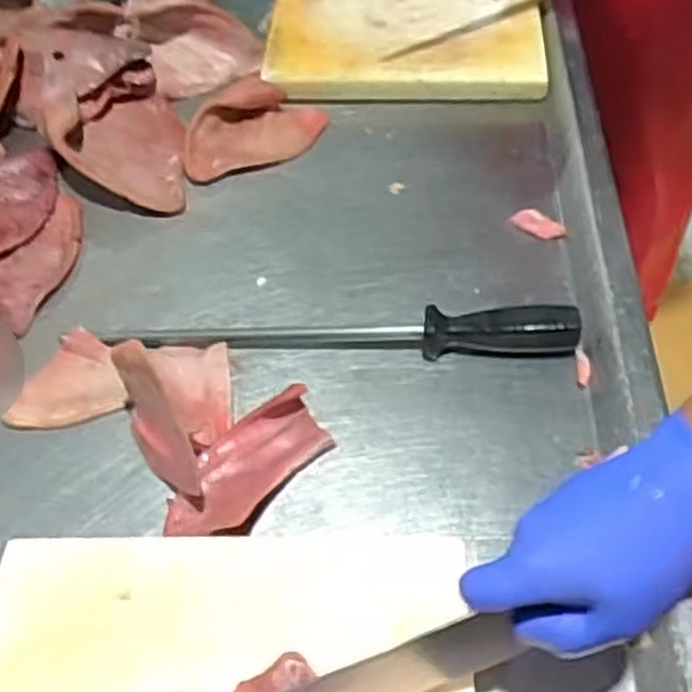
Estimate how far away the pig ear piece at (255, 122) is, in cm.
85.9
